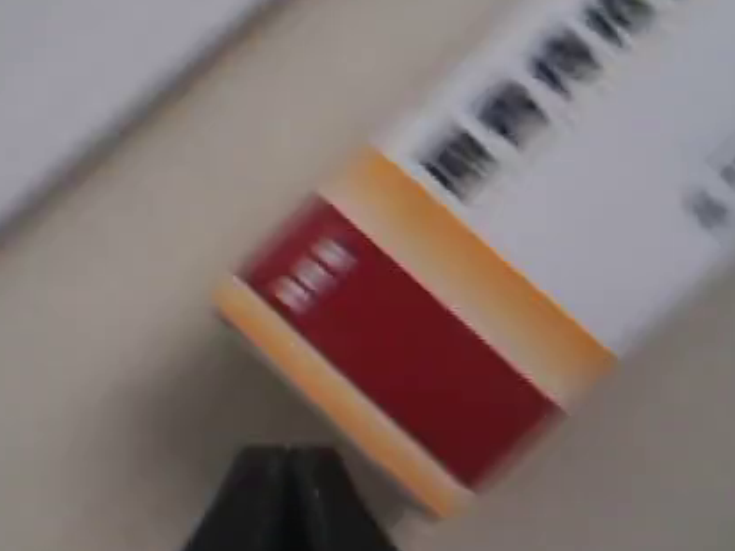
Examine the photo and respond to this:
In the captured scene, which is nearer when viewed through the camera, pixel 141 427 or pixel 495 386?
pixel 495 386

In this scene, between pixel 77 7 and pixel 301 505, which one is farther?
pixel 77 7

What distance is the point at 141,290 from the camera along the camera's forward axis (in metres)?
0.183

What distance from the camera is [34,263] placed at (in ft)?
0.602

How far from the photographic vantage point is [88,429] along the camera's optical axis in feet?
0.600

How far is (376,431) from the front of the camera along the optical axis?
0.142 metres

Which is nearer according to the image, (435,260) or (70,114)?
(435,260)

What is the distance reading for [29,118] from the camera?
18.4cm

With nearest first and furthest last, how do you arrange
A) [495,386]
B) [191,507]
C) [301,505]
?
1. [301,505]
2. [495,386]
3. [191,507]

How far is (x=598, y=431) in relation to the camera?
0.179m

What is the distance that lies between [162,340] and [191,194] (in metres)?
0.032

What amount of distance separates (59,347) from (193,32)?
7.3cm

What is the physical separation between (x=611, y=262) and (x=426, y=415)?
38 mm

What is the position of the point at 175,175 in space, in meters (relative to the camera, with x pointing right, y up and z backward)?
(-0.041, 0.022, -0.184)

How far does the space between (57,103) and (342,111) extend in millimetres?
61

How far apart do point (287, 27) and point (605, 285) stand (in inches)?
3.42

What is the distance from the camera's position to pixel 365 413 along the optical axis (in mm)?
142

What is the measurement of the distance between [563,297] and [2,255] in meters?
0.117

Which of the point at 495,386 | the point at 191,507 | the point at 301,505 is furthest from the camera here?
the point at 191,507

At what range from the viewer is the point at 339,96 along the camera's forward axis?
0.600ft

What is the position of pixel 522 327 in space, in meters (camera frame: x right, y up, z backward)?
(0.024, -0.008, -0.142)

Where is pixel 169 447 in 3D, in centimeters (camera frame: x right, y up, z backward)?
(-4.2, -3.6, -18.2)

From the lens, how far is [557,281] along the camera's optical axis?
5.61 inches
